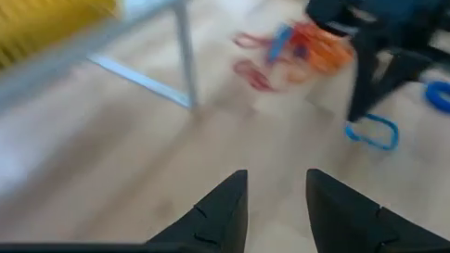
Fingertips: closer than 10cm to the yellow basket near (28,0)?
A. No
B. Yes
A
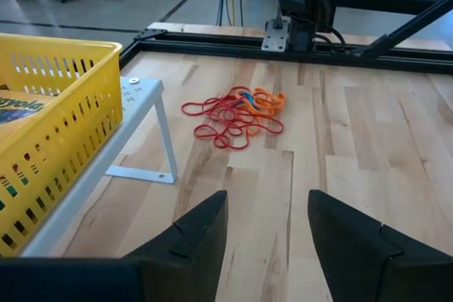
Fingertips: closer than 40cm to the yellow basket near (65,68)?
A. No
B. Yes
B
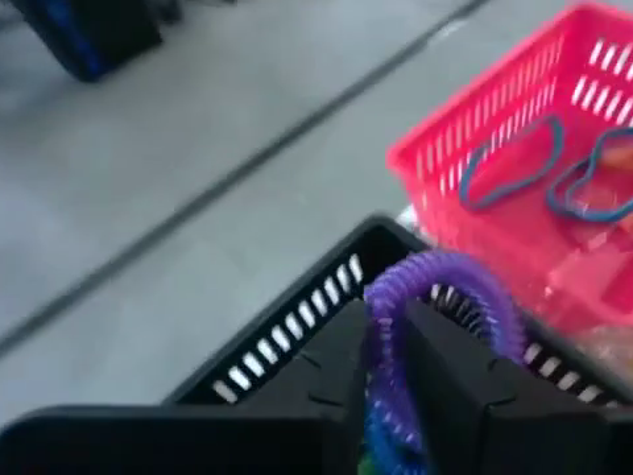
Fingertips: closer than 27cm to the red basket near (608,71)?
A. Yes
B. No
A
